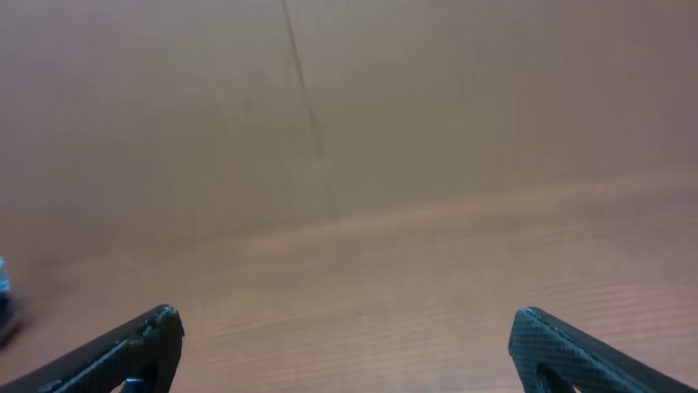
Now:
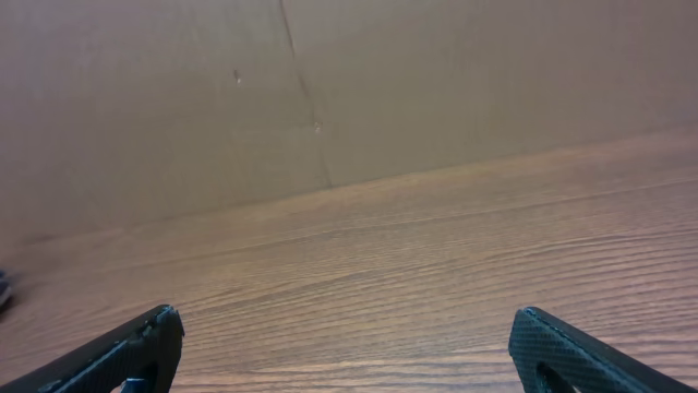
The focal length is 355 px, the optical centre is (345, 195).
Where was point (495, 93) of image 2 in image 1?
[497, 129]
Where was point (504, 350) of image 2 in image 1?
[510, 385]
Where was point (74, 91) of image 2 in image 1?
[92, 126]
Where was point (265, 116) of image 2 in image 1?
[274, 150]
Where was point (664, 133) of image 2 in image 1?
[664, 169]
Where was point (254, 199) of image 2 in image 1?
[261, 230]
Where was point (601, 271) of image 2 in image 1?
[607, 307]
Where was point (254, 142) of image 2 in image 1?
[262, 175]
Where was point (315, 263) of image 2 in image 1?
[321, 296]
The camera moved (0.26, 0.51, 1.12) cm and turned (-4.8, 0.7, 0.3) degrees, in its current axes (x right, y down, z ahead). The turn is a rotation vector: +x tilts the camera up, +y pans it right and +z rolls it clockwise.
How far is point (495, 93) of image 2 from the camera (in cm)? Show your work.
In image 1: (497, 129)
Lens distortion: small
Without the rotation = (497, 129) rotated by (4.8, -0.7, -0.3) degrees = (494, 97)
Disparity in y = 97 − 93 = 4 px, too small to triangulate
Depth by eye ≈ 55.9 cm
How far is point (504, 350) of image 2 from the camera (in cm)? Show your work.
In image 1: (510, 385)
Lens distortion: small
Without the rotation = (510, 385) rotated by (4.8, -0.7, -0.3) degrees = (499, 347)
Disparity in x = 499 − 504 = -5 px, too small to triangulate
Depth by eye ≈ 28.1 cm
